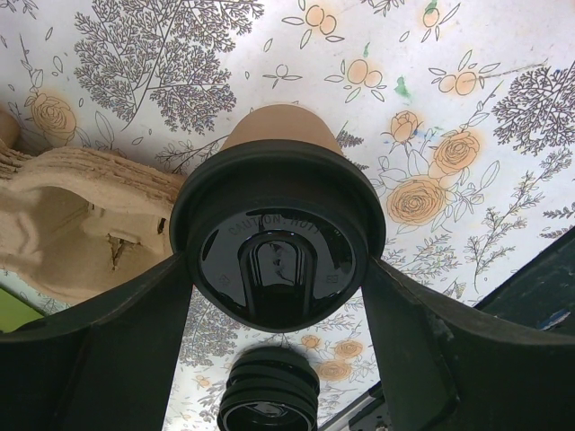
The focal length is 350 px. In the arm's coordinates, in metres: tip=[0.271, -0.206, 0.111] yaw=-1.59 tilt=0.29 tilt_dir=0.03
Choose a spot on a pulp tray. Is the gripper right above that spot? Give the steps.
Pulp tray: at (72, 215)
Where the gripper would land: (277, 261)
Offset right in the picture ≈ -0.126 m
Offset up in the picture ≈ -0.018 m (measured parallel to the ground, though from here the point appears above the landing spot)
Picture right, in the arm's axes = (cos(yaw), sin(yaw)) = (cos(-1.59), sin(-1.59)) = (-0.019, -1.000)
Picture up, in the arm's axes = (-sin(yaw), cos(yaw)) = (1.000, -0.019)
Move = offset right · picture right + offset up · picture up = -0.126 · (-0.019, -1.000) + (-0.018) · (1.000, -0.019) = (-0.016, 0.126) m
Target = tip + move = (0.271, -0.206) + (-0.016, 0.126) = (0.255, -0.080) m
Length of the move = √((-0.016)² + 0.126²) = 0.127 m
Lined up (within 0.02 m)? 0.127 ≥ 0.02, so no
